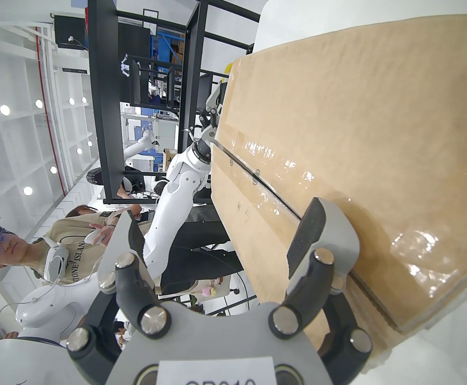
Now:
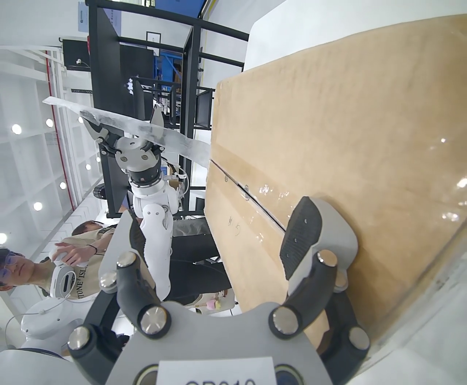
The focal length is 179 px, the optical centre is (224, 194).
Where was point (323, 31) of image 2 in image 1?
[348, 14]
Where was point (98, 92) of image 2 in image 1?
[96, 71]
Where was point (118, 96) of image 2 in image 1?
[114, 77]
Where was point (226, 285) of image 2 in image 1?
[225, 272]
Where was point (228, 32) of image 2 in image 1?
[239, 11]
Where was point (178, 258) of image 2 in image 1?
[178, 244]
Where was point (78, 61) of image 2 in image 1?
[70, 38]
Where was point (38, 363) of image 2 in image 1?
[37, 352]
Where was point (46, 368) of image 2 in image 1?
[46, 357]
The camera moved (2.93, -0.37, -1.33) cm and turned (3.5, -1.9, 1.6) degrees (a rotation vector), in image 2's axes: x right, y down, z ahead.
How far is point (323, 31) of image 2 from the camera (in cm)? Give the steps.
In image 1: (348, 14)
Lens distortion: too large to triangulate
Depth ≈ 25.4 cm
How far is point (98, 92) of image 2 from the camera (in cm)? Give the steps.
In image 1: (96, 71)
Lens distortion: too large to triangulate
Depth ≈ 59.2 cm
